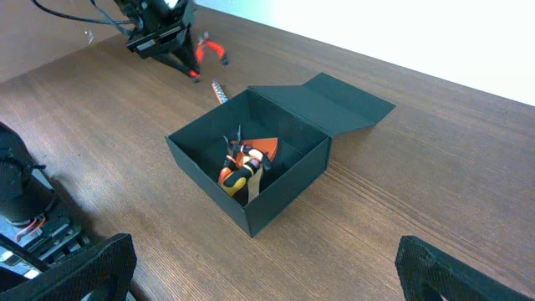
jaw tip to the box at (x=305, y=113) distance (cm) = 40.1
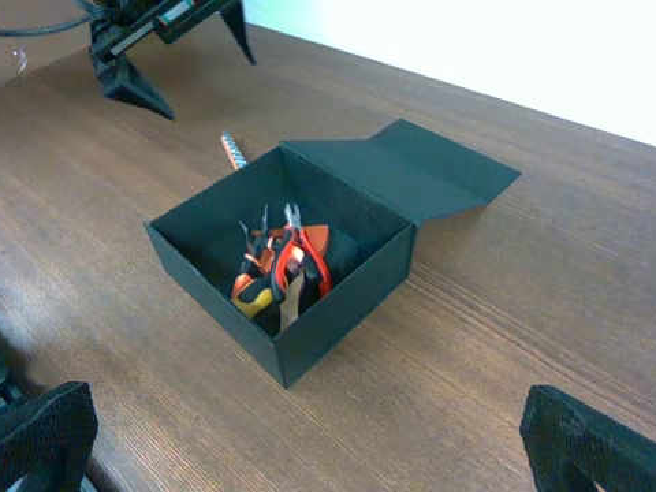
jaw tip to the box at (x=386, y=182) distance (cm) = 42.8
